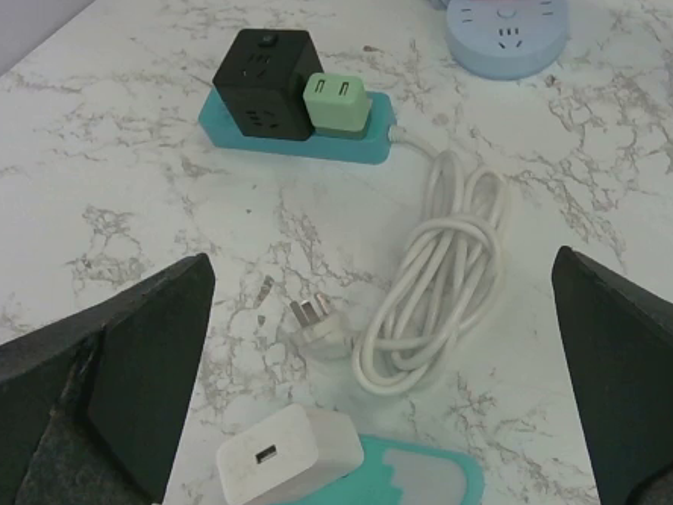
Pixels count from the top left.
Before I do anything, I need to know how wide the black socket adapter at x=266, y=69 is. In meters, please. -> approximately 0.065 m
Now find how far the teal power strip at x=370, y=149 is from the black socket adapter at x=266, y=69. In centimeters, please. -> approximately 9.8 cm
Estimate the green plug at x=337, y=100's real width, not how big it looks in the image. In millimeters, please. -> approximately 46 mm
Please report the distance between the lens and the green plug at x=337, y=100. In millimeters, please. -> approximately 416 mm
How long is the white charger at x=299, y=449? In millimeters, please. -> approximately 74 mm
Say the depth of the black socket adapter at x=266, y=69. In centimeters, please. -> approximately 41.9 cm
